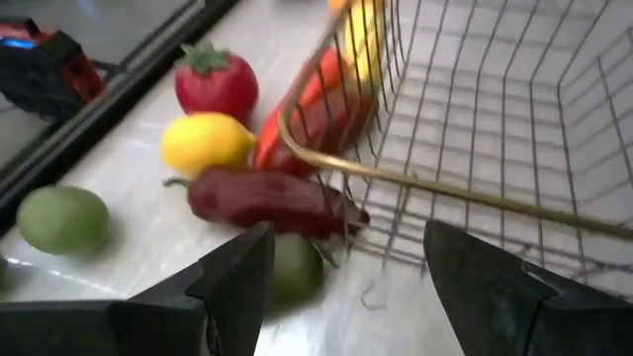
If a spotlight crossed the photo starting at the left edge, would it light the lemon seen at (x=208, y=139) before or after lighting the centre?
before
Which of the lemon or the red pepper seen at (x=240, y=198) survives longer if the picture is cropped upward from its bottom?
the lemon
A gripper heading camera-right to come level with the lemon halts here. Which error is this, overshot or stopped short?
overshot
